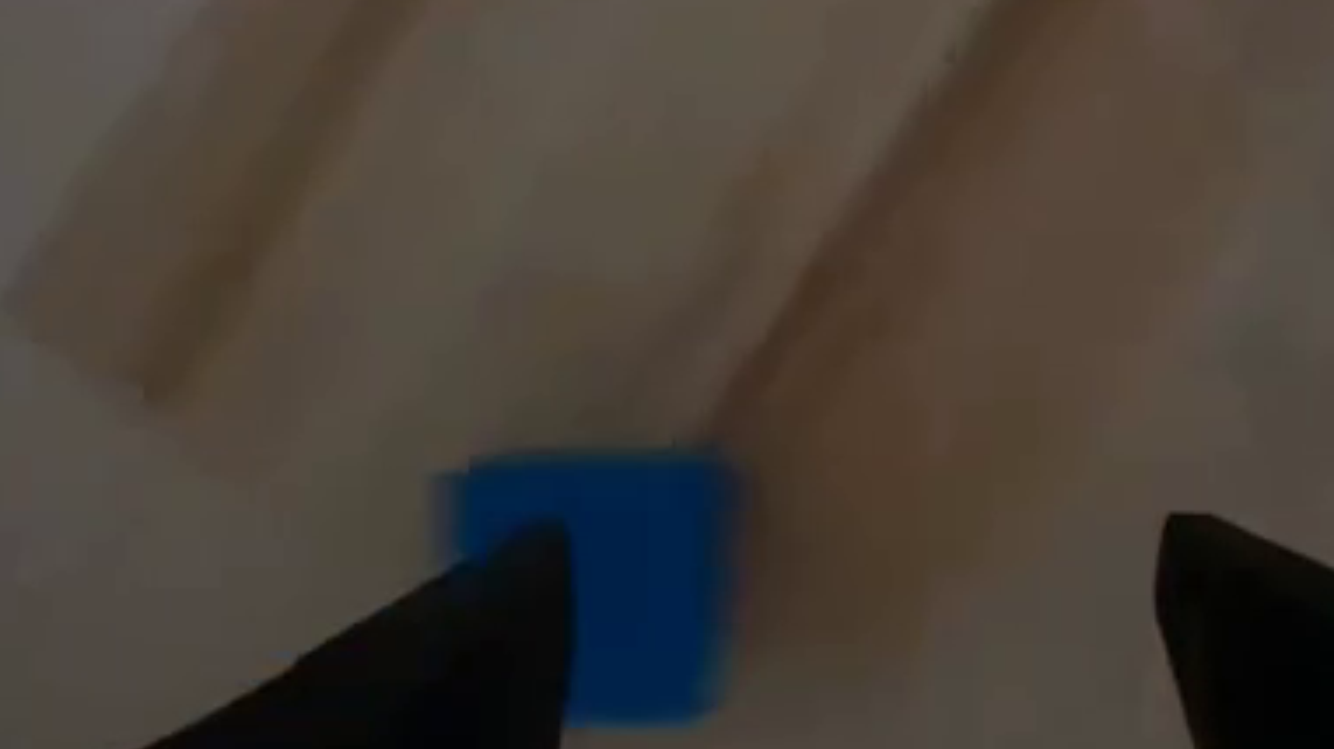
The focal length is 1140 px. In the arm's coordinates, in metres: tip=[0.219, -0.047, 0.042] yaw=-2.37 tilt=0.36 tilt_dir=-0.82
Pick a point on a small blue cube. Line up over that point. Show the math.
Small blue cube: at (638, 502)
Spot straight below the gripper: (837, 507)
Offset right in the image ≈ -0.026 m
Offset up in the image ≈ 0.004 m
Image right, in the arm's axes = (cos(yaw), sin(yaw)) = (cos(-2.37), sin(-2.37)) = (-0.717, -0.697)
Image up, in the arm's axes = (-sin(yaw), cos(yaw)) = (0.697, -0.717)
Move = offset right × image right + offset up × image up = -0.026 × (-0.717, -0.697) + 0.004 × (0.697, -0.717) = (0.021, 0.015) m
Goal = tip + move = (0.219, -0.047) + (0.021, 0.015) = (0.240, -0.032) m
Length of the move = √(0.021² + 0.015²) = 0.026 m
Lined up before moving (within 0.02 m)? 0.026 ≥ 0.02, so no
